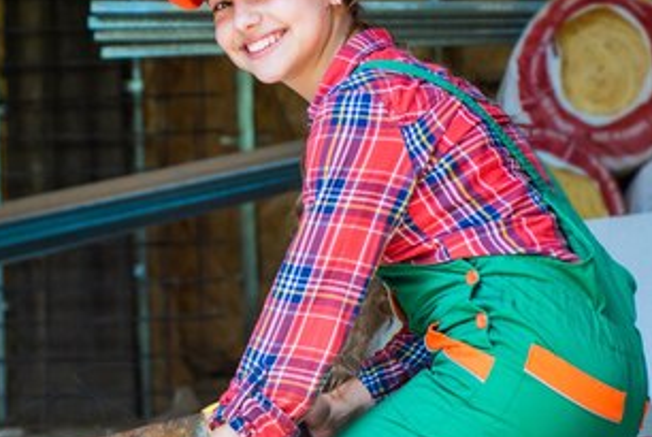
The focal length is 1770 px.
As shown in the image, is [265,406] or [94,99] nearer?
[265,406]

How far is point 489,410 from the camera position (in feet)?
7.68

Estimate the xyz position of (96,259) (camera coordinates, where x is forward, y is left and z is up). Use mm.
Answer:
(7503, 977, -173)

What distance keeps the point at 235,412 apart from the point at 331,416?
0.45 meters

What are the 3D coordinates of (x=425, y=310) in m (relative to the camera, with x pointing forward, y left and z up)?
(2.51, -0.14, -0.13)

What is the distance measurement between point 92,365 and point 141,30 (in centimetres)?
189

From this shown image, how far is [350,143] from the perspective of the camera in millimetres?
2349

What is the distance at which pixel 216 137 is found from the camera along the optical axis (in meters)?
7.89

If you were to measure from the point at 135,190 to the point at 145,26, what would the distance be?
0.59 meters

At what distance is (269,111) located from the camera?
26.0 ft

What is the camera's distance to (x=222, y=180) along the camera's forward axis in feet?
19.2

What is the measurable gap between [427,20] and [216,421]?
417cm

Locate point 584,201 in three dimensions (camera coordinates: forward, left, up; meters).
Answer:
(5.49, -0.79, 0.05)

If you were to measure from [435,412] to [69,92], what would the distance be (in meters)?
5.25

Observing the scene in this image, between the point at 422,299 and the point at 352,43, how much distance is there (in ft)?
1.22

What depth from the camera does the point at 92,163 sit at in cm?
742

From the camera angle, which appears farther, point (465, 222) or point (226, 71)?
point (226, 71)

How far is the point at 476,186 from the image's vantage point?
242 cm

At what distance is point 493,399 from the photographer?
2.34 meters

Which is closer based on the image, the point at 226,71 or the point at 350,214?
the point at 350,214

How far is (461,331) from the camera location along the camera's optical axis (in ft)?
7.89
